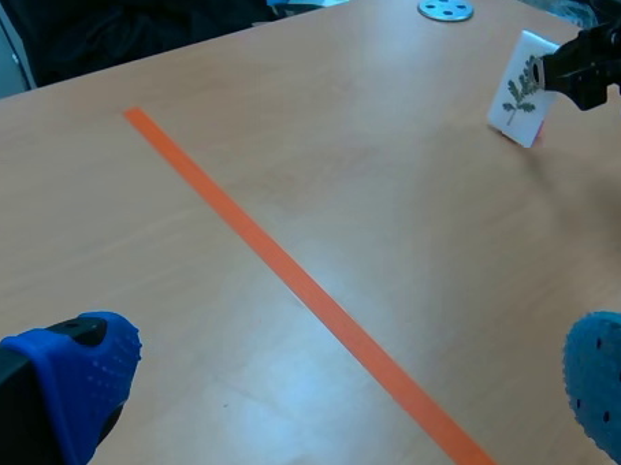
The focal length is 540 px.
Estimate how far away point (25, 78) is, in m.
0.935
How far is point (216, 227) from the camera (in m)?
0.421
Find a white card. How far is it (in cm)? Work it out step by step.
Pixel: (519, 108)
Opposite edges: (502, 79), (553, 100)
Size in pixels = √((553 - 502)² + (100 - 79)²) = 55 px
Physical size ≈ 5.3 cm
Depth = focal length × physical size / size in pixels = 540 × 5.3 / 55 = 52.0 cm
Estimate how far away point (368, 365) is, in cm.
35.1
